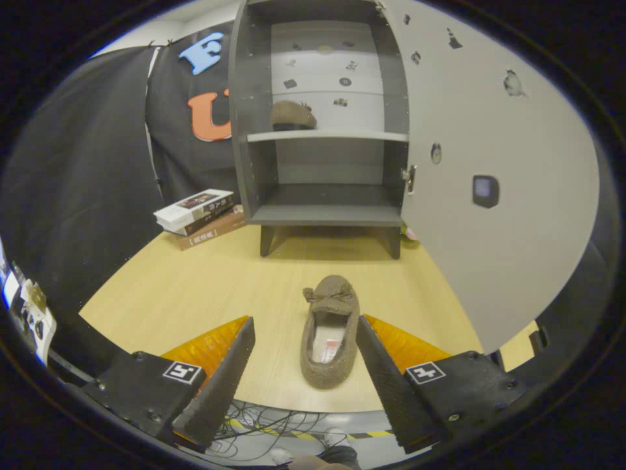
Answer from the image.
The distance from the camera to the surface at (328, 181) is 0.700 m.
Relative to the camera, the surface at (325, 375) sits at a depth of 0.196 m.
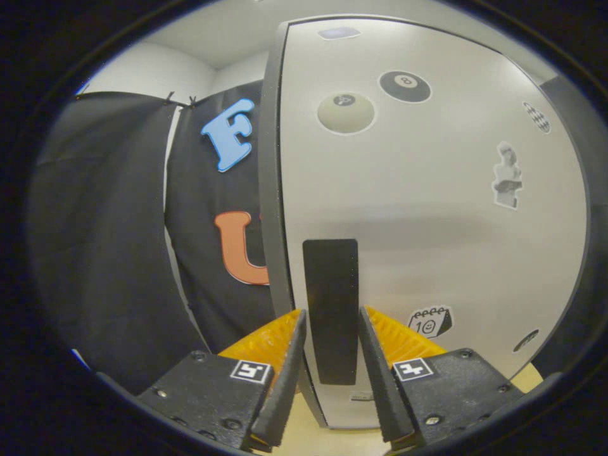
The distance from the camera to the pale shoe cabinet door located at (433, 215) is 0.143 m.
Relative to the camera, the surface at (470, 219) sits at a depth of 0.132 m.
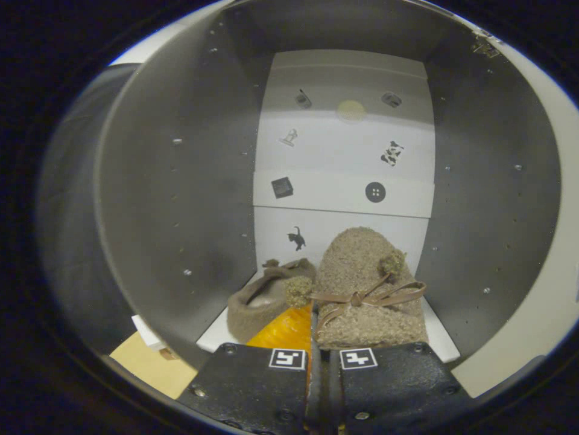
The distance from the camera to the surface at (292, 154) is 0.347 m.
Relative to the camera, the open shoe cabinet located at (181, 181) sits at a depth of 0.195 m.
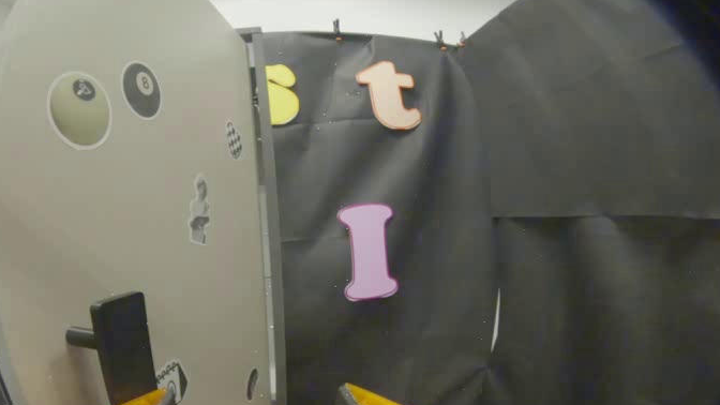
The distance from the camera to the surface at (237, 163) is 0.377 m.
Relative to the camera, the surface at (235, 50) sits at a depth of 0.408 m.
